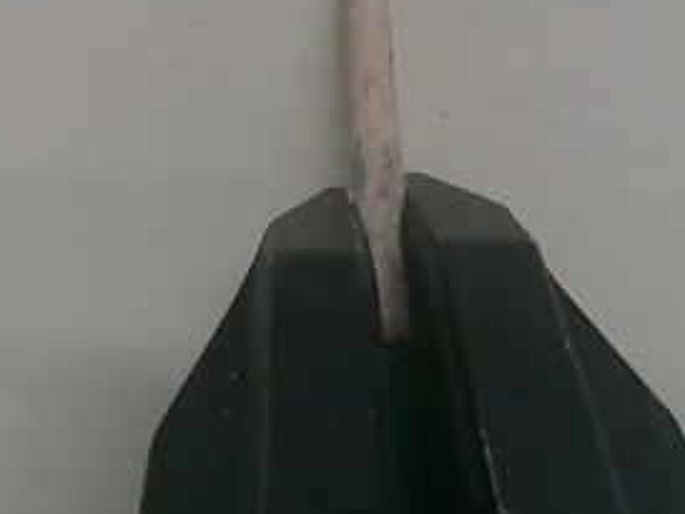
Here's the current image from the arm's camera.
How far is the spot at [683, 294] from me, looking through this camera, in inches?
3.7 in
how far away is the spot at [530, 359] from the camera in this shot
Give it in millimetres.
69 mm
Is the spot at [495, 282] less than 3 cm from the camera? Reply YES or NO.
NO
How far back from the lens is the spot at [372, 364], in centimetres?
6.8 cm
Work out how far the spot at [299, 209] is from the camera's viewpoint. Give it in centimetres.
9.0 cm
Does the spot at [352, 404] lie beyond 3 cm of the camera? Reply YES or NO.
YES
